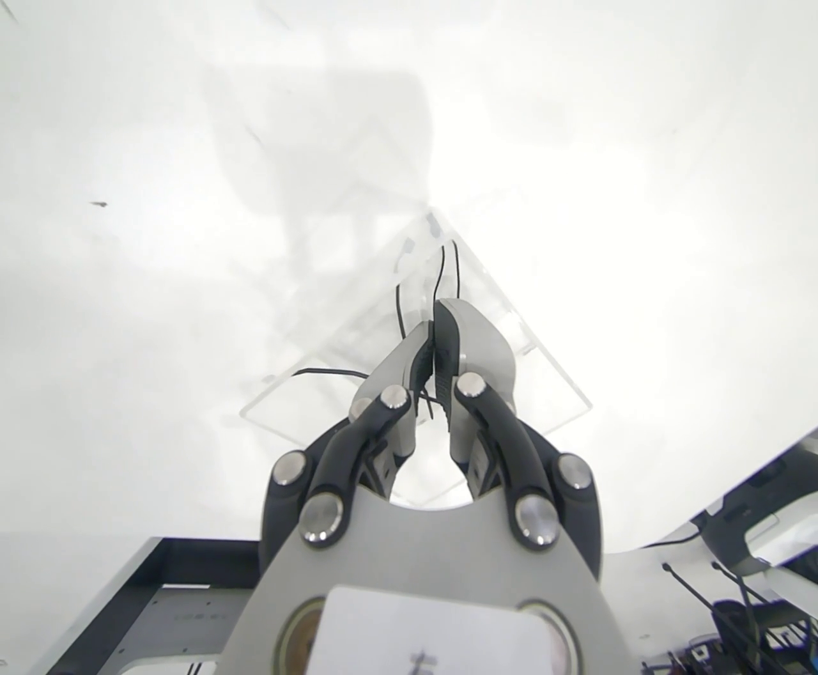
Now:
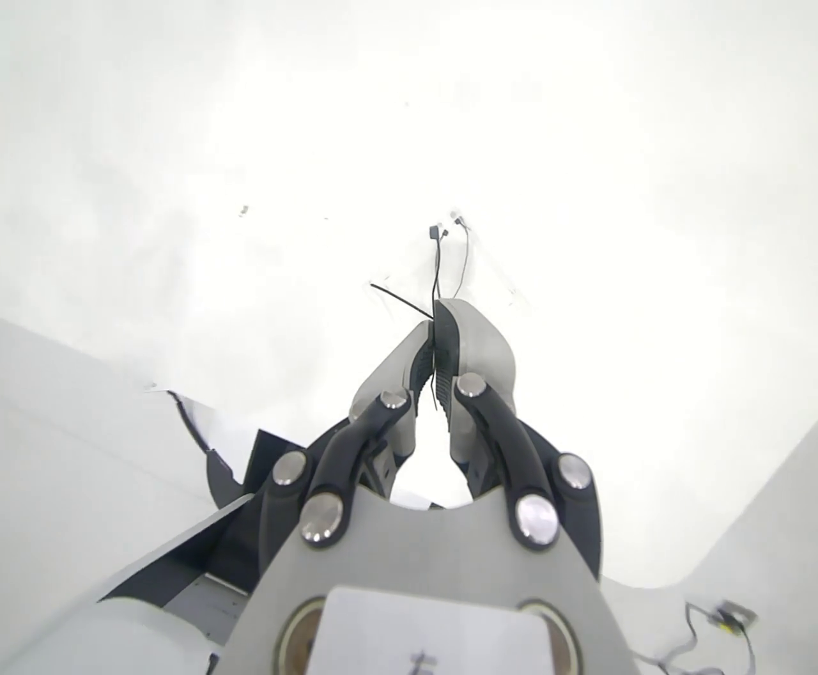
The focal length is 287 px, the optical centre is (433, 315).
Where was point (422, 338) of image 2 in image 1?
moved
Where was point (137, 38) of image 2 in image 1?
out of view
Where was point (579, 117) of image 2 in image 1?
out of view
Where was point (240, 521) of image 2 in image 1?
hidden
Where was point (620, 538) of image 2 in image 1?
[613, 527]
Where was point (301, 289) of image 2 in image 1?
[114, 354]
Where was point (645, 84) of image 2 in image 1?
out of view
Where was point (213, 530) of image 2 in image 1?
[153, 556]
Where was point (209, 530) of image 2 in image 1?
[147, 560]
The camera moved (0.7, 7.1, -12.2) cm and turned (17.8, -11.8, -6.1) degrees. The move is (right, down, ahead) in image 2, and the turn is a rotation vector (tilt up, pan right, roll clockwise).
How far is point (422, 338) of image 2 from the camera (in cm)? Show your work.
Same point in image 1: it moved, so can't triangulate
Depth by eye ≈ 11.1 cm
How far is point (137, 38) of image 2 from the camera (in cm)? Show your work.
Same point in image 1: out of view, so can't triangulate
Depth by eye ≈ 23.3 cm
